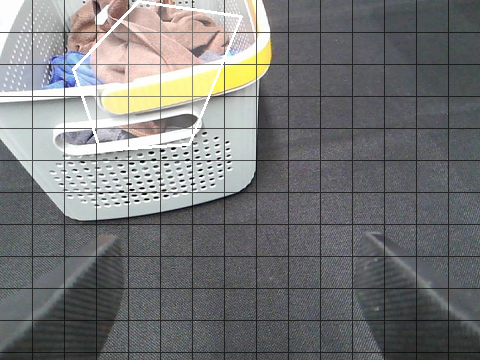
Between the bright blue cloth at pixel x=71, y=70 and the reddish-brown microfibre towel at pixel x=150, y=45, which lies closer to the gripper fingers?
reddish-brown microfibre towel
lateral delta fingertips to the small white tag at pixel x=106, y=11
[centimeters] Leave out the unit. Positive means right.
-14.7
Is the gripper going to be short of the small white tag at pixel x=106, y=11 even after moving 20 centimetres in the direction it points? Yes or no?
yes
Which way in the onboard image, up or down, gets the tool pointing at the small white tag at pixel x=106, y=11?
up
